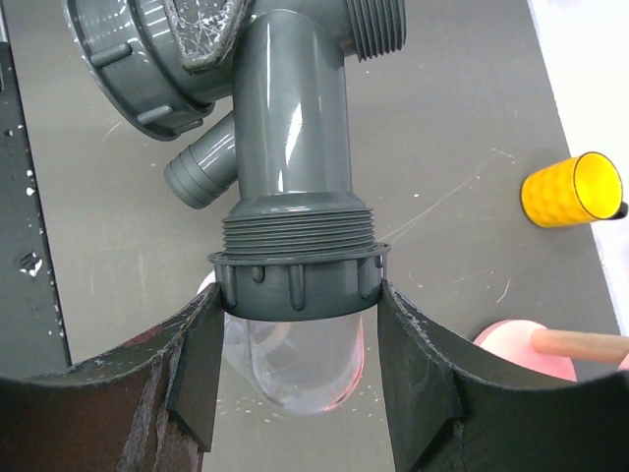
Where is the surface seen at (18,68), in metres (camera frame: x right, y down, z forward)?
(-0.279, -0.161, 0.358)

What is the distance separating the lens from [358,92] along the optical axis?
18.97 inches

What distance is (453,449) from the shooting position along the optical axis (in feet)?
0.225

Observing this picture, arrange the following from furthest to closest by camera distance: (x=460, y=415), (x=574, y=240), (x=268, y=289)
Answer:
(x=574, y=240) > (x=268, y=289) > (x=460, y=415)

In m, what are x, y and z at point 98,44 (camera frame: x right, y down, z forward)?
(-0.073, -0.066, 0.128)

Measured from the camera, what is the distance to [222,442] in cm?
37.4

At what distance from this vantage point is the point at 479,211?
0.520m

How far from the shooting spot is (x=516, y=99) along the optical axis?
1.880 feet

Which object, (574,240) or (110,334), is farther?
(574,240)

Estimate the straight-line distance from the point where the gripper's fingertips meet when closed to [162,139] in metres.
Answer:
0.086

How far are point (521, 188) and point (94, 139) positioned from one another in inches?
21.40

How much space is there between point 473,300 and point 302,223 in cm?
44.2

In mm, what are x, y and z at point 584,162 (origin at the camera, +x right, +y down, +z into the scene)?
(343, -97, 483)

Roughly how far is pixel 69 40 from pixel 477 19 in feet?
1.769

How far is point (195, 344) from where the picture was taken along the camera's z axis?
0.096 m

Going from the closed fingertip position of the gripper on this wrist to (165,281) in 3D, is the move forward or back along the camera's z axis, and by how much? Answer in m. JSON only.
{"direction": "forward", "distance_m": 0.228}

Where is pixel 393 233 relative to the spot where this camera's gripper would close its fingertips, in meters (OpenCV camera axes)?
(0.100, -0.027, 0.322)

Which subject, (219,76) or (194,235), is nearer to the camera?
(219,76)

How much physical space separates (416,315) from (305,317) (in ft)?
0.108

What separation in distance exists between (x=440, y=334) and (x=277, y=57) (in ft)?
0.320

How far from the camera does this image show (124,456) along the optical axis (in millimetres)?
64

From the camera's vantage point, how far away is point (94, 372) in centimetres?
6.8

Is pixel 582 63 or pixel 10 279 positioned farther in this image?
pixel 582 63

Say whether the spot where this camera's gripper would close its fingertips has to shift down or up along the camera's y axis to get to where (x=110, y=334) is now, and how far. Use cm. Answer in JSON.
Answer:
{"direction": "down", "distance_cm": 6.9}

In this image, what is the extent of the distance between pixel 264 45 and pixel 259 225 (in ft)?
0.194

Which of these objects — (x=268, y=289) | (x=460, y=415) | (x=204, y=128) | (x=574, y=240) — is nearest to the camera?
(x=460, y=415)

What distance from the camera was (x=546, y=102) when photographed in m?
0.595
